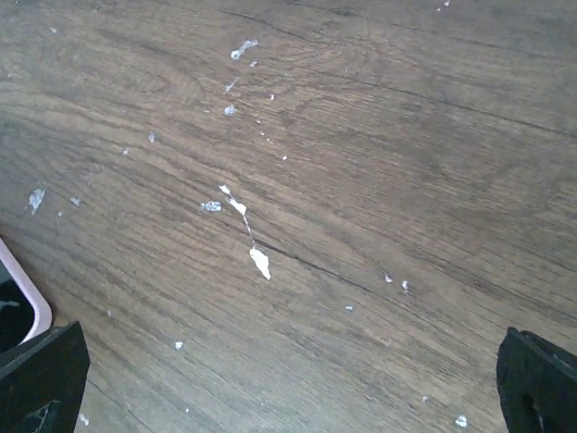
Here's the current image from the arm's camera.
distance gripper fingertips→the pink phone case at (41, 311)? 25.6 centimetres.
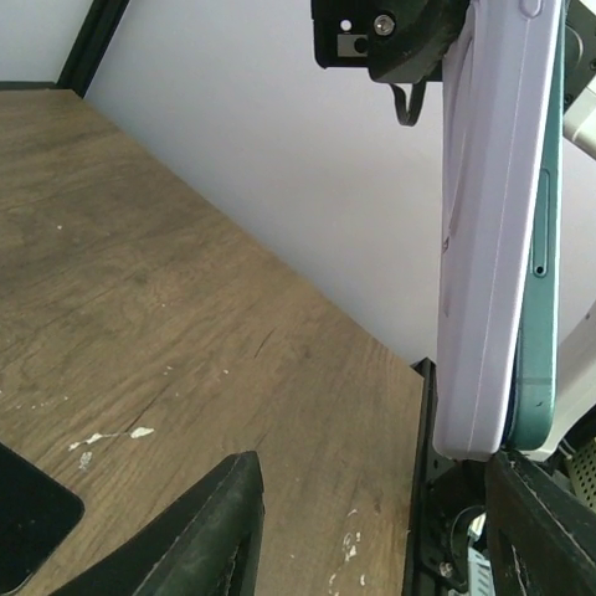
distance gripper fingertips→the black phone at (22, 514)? 32.1 centimetres.
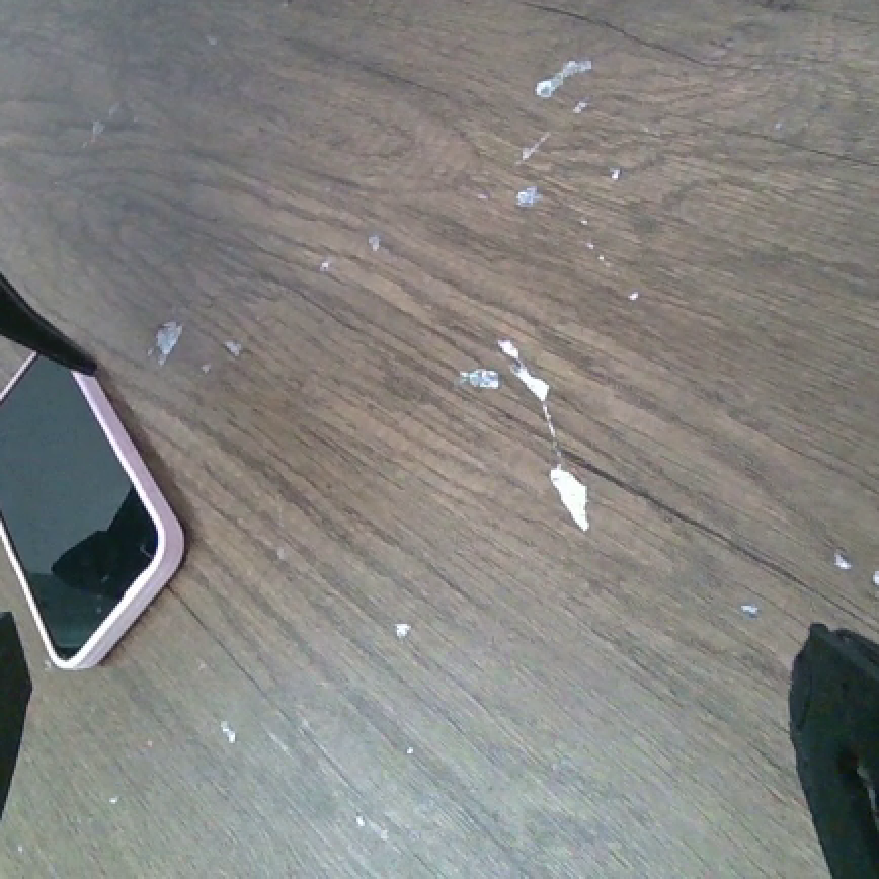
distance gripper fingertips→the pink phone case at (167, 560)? 23.2 centimetres.
